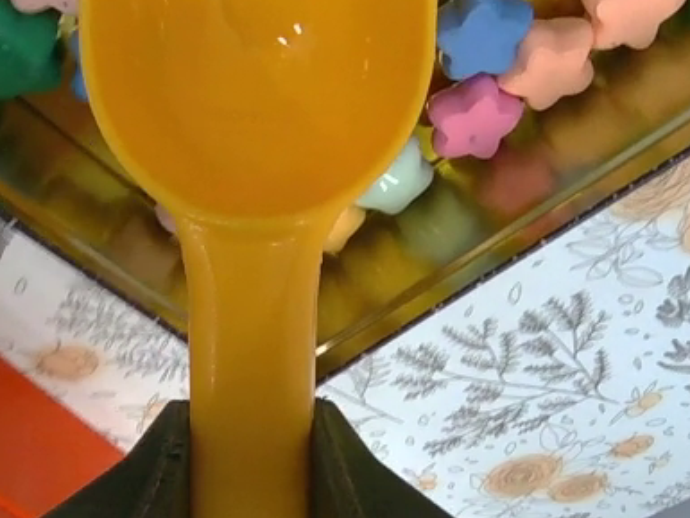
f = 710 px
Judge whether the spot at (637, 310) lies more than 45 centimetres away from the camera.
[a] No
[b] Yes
a

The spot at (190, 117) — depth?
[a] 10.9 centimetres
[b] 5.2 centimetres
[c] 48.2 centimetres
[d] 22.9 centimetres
a

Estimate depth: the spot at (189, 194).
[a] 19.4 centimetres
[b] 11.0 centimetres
b

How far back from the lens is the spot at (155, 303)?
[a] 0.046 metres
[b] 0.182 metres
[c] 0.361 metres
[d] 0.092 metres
b

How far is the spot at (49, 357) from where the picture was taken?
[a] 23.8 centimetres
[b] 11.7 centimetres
a

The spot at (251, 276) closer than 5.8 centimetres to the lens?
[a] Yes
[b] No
b

